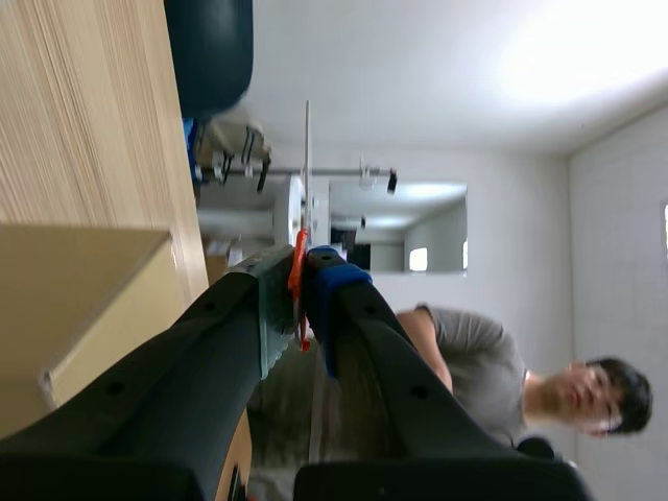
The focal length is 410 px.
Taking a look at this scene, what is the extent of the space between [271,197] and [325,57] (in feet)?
3.29

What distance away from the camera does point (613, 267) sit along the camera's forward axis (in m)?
2.09

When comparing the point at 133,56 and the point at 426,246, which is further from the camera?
the point at 426,246

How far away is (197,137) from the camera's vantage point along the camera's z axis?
1.85 metres

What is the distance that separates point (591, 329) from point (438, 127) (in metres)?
1.41

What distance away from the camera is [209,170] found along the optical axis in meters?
1.80

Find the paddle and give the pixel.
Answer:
(308,198)

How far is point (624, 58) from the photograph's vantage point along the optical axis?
1.47 metres

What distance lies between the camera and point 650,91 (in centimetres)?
168.6

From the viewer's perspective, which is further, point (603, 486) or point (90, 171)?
point (603, 486)

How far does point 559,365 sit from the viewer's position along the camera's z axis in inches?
95.51

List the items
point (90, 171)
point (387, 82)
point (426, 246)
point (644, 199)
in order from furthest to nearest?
point (426, 246) → point (644, 199) → point (387, 82) → point (90, 171)

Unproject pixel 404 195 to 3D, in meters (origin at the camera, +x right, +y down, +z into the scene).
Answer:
(0.415, -0.338, 2.645)

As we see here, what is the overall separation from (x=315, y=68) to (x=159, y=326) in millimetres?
1584

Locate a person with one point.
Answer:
(491, 377)

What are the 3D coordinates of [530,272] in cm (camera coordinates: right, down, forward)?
(114.8, 15.0, 244.7)

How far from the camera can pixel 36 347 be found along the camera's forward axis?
12.1 cm

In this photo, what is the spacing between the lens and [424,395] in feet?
0.22

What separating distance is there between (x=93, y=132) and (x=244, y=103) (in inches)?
66.60
